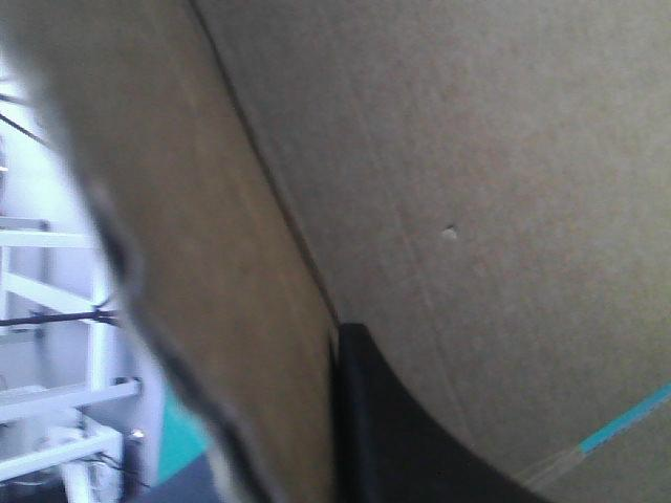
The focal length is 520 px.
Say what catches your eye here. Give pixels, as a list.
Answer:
- raised wall (211,272)

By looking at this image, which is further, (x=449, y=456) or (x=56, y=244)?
(x=56, y=244)

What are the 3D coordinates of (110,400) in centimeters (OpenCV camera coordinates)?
(-100.1, 79.7, 237.5)

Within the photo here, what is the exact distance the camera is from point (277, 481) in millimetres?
61

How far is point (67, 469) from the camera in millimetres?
2252

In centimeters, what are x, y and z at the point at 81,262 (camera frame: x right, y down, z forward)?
(-121.8, 18.0, 254.8)

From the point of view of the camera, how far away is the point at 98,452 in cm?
222.9

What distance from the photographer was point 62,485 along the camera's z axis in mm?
2243

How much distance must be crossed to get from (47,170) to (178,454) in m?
2.859

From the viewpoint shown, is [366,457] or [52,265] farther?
[52,265]

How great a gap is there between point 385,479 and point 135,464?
99.59 inches

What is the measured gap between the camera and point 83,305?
2.309m

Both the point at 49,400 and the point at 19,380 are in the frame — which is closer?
the point at 49,400

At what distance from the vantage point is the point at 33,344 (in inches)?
115.36

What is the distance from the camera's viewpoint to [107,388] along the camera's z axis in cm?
223.6

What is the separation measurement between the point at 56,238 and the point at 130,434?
0.908 meters

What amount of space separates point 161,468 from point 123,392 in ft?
6.208

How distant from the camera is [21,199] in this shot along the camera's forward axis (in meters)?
3.168
